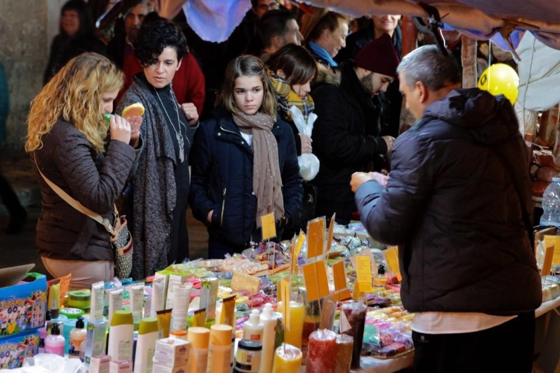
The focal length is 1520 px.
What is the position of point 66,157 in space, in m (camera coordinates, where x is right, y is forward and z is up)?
(-0.96, 6.84, 0.13)

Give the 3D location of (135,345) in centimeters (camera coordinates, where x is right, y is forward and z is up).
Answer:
(-46, 479, -50)

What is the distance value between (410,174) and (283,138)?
4035 millimetres

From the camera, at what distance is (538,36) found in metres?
8.38

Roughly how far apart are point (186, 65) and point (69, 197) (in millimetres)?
3616

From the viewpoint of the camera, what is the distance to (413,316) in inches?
261

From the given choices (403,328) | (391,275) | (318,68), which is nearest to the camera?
(403,328)

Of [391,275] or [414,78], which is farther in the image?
[391,275]

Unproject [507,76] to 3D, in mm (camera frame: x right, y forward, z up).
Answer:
(1790, 11945, 865)

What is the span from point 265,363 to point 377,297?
88.7 inches

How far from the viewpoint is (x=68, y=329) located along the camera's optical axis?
17.1 feet

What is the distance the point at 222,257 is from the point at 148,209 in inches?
28.7

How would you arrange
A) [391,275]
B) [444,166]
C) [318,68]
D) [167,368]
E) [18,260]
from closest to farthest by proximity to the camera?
[167,368] < [444,166] < [391,275] < [318,68] < [18,260]

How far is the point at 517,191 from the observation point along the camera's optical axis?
18.2 feet

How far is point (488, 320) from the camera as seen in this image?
18.2 feet

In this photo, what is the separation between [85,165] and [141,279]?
52.4 inches

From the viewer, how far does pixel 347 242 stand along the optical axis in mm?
9000

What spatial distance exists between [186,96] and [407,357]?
4932mm

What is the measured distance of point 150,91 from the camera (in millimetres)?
8547

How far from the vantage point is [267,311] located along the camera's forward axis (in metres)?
5.08

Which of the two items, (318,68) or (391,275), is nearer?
(391,275)

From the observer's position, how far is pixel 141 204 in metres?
8.38
